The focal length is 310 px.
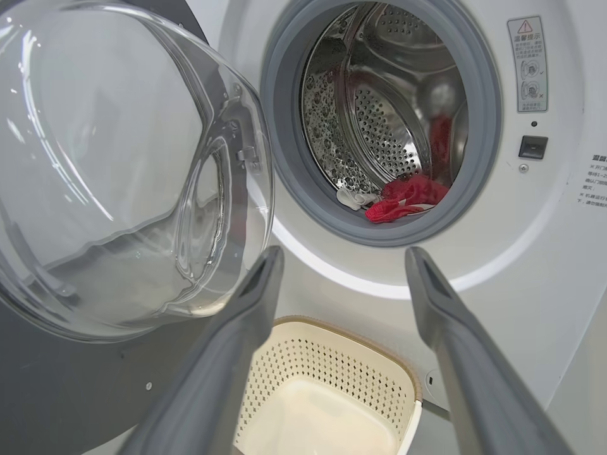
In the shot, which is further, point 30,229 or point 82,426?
point 82,426

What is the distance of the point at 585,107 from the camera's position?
206 mm

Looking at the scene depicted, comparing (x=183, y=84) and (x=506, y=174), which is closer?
(x=183, y=84)

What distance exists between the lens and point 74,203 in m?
0.180

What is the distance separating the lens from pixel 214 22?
1.261ft

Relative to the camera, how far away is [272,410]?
1.679 feet

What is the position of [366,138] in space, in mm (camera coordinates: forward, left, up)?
(710, -145, 205)

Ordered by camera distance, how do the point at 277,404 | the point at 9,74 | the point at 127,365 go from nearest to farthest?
1. the point at 9,74
2. the point at 127,365
3. the point at 277,404

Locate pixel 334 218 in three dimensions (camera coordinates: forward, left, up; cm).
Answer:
(44.2, -4.5, 1.3)

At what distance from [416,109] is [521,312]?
45.5cm

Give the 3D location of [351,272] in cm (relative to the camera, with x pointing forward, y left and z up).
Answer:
(45.8, -7.2, -6.6)

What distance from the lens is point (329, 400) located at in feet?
1.692

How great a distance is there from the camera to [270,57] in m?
0.378

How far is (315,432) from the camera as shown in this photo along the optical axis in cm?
47.6

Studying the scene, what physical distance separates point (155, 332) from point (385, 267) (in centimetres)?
27.8

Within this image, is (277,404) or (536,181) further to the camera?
(277,404)

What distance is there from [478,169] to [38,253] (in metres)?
0.334

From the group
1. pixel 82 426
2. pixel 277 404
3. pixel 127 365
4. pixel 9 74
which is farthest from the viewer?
pixel 277 404

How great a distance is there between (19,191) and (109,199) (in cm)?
4.1

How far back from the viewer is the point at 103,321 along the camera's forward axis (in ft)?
0.699

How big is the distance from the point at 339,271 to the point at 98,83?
365mm

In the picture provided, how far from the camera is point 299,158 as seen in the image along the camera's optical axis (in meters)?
0.474

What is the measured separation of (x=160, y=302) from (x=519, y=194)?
319mm
